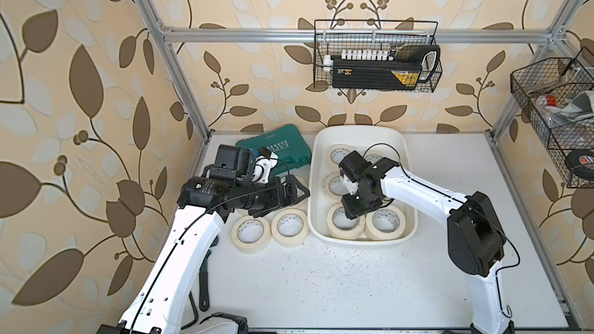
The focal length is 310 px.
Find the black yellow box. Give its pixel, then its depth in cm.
(412, 67), 84.9 cm
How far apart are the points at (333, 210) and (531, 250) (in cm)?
61.6
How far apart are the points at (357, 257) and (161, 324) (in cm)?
60.3
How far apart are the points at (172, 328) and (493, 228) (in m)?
0.532
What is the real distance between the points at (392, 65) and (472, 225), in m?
0.481
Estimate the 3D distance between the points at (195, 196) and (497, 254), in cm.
54.4
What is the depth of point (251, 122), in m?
1.221
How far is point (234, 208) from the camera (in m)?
0.531
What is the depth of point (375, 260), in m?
0.904
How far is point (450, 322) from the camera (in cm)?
80.1
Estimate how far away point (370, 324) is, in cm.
79.7
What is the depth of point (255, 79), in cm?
107.4
